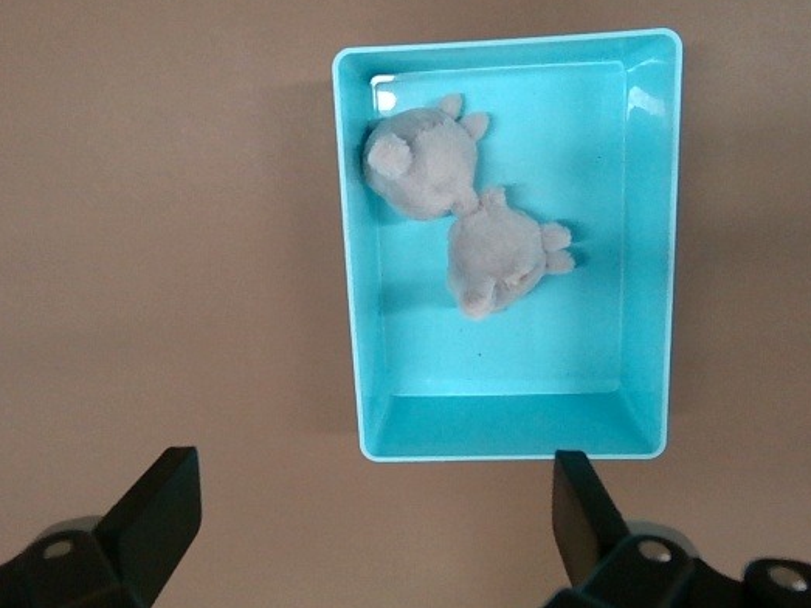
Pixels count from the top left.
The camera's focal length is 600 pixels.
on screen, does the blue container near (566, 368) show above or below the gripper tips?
above
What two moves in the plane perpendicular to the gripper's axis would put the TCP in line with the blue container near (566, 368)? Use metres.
right: 0.153 metres / down: 0.077 metres
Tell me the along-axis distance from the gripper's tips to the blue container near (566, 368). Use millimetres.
397 millimetres
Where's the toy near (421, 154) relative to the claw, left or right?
right
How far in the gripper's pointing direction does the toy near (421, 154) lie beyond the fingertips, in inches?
12.1 inches
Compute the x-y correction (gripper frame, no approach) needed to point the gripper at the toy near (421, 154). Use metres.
right: 0.015 metres / up: 0.115 metres
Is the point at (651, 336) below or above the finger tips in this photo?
above
